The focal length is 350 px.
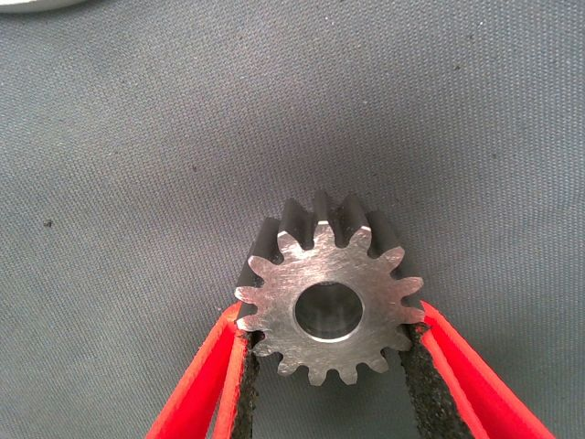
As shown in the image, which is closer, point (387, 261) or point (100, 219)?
point (387, 261)

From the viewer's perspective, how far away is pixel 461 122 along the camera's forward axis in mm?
84

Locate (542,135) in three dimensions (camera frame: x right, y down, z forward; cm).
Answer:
(6.1, -2.2, 8.5)

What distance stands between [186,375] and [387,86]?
0.249ft

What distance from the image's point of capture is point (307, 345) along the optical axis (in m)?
0.08

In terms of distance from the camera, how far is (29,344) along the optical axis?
0.360ft

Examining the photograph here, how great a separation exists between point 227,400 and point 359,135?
0.06m

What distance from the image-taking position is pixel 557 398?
0.11 m

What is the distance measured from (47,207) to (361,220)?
3.31 inches

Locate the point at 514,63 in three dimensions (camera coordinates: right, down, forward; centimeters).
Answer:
(5.0, -3.7, 8.0)

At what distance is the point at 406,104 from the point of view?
0.08m

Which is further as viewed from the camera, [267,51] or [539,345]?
[539,345]

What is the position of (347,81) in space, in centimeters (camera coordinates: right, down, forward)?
(1.2, -3.4, 8.2)

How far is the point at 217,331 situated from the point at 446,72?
0.08 meters

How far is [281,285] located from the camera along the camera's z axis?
7.3 centimetres

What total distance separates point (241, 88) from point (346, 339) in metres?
0.06

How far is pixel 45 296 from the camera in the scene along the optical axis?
104mm

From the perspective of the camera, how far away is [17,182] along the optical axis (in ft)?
0.30

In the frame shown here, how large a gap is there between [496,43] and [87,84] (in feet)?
0.32

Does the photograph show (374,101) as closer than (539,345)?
Yes

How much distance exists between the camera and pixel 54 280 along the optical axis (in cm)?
10.2
